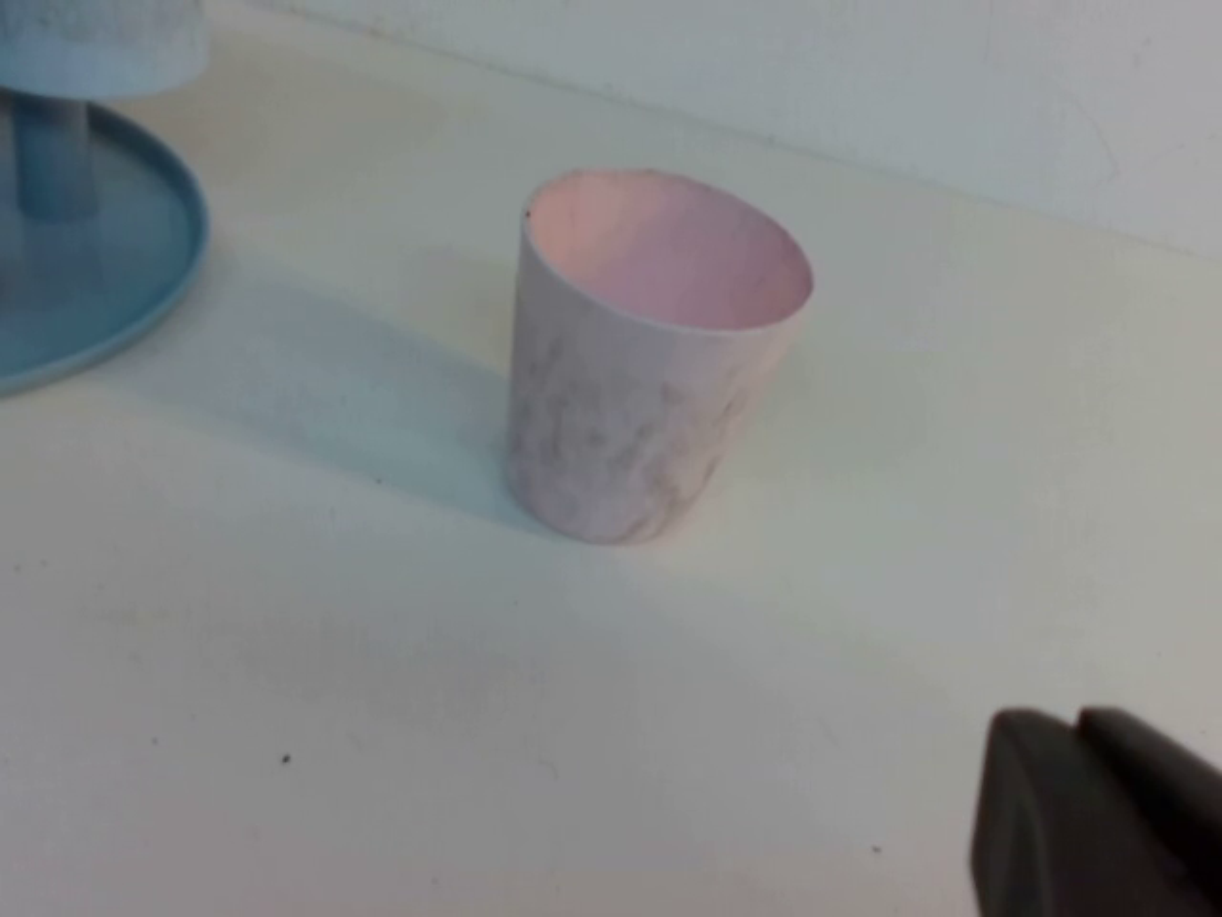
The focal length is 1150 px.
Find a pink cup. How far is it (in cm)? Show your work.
Location: (663, 295)
Edge pixels: (645, 538), (673, 176)
Size in pixels = √((673 - 645)² + (538 - 176)²) = 363 px
Actual size ≈ 10.4 cm
Depth = focal length × actual size / size in pixels = 1150 × 10.4 / 363 = 32.9 cm
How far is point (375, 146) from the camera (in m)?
0.486
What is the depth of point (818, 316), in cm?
47.7
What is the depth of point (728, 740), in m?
0.298
